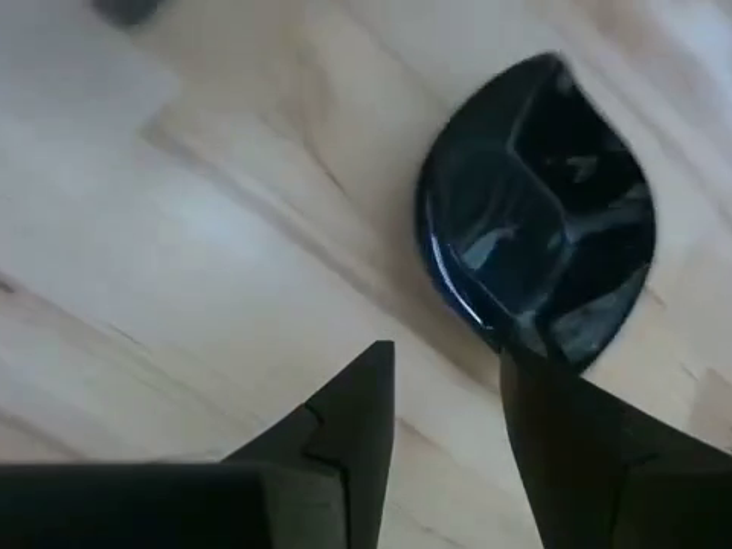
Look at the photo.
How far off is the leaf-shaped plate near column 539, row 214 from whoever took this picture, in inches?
6.0 in
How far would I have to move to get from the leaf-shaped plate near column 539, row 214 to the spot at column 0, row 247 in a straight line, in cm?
14.8 cm
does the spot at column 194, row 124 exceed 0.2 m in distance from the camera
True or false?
false
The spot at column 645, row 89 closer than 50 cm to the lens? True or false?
true
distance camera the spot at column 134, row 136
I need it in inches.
5.6 in
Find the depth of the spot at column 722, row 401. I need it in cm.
18.6 cm
